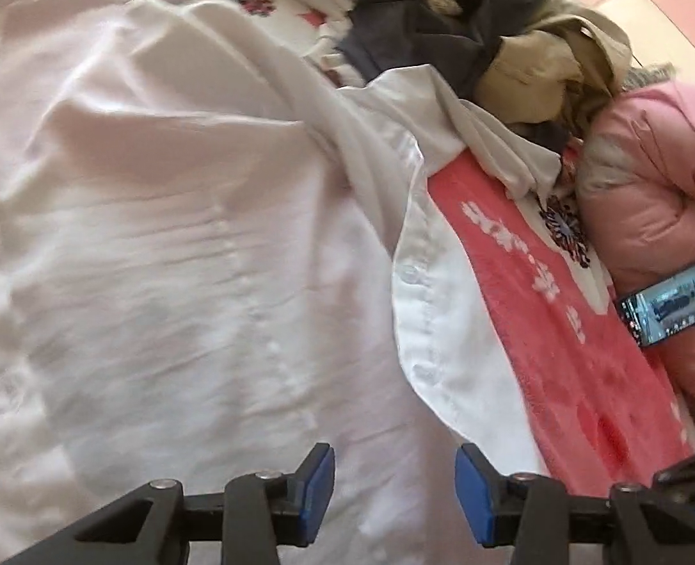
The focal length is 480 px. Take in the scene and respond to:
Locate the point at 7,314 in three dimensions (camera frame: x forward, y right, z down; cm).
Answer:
(16.3, -14.1, 0.8)

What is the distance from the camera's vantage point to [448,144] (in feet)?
1.418

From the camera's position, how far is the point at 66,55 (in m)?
0.246

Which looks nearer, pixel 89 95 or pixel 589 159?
pixel 89 95

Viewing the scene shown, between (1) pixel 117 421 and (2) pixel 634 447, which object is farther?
(2) pixel 634 447

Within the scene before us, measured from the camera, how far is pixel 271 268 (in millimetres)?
253

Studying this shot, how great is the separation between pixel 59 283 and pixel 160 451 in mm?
85

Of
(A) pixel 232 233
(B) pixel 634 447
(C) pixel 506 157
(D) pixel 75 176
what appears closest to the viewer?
(D) pixel 75 176

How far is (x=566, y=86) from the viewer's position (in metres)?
0.550

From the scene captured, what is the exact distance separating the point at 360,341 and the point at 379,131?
17.2 cm

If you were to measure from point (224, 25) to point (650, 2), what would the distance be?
5.099 feet

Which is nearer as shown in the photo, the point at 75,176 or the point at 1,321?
the point at 1,321

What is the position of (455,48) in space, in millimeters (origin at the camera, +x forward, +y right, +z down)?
(476, 111, -261)

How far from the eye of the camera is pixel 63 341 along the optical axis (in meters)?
0.174

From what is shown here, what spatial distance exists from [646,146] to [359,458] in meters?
0.521

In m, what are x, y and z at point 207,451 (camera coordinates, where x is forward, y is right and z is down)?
(0.186, -0.060, 0.069)

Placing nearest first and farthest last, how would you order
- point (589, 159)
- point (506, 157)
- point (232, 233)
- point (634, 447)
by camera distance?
point (232, 233), point (634, 447), point (506, 157), point (589, 159)

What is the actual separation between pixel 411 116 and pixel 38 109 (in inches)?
11.29

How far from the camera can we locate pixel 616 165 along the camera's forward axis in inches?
20.89

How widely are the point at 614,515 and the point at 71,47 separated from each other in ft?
1.165

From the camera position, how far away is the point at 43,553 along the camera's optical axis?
0.059 metres

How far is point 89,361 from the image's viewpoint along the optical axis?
177 millimetres

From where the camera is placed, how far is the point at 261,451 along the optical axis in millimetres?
199
